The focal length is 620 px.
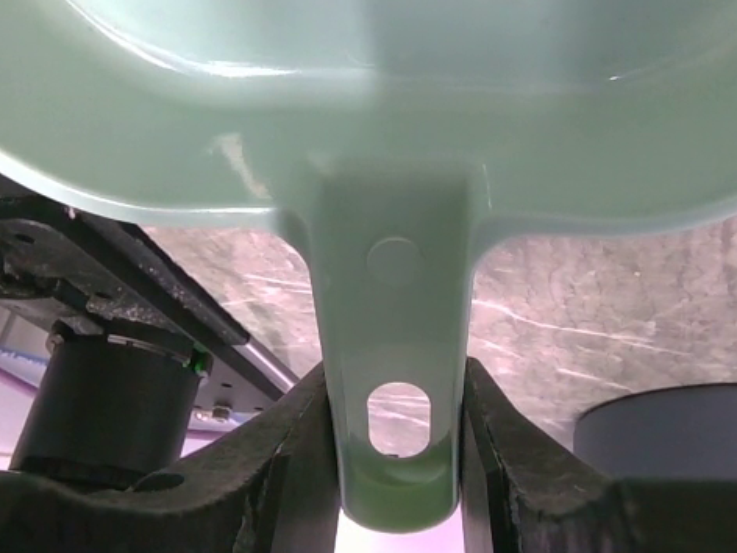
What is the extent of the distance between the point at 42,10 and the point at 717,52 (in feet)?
0.373

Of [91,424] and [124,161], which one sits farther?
[91,424]

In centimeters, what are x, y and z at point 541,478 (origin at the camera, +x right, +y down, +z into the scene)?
(2.2, 2.5, 7.4)

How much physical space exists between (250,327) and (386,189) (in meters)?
0.200

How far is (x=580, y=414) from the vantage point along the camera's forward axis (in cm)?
34.0

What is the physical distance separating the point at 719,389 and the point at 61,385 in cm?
28.7

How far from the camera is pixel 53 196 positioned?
9.4 centimetres

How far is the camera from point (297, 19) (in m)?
0.113

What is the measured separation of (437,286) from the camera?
0.327ft

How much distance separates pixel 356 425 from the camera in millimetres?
120

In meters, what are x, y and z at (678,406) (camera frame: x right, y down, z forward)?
(0.149, 0.063, 0.281)

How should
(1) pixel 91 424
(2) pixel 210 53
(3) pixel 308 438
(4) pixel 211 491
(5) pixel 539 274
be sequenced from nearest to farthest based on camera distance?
(4) pixel 211 491, (3) pixel 308 438, (2) pixel 210 53, (5) pixel 539 274, (1) pixel 91 424

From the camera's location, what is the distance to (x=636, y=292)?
0.212m

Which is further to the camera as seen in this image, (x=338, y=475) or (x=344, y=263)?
(x=338, y=475)

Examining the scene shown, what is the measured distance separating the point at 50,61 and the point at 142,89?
0.014 metres

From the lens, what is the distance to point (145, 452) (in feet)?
0.823

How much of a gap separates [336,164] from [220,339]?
8.42 inches

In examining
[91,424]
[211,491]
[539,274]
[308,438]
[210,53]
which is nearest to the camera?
[211,491]

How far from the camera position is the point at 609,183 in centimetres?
9.2

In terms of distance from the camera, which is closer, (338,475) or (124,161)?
(124,161)

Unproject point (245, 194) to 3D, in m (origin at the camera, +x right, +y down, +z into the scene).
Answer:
(-0.018, -0.012, 0.095)

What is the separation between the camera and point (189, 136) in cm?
10.6

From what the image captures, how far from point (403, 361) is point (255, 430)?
1.10 inches
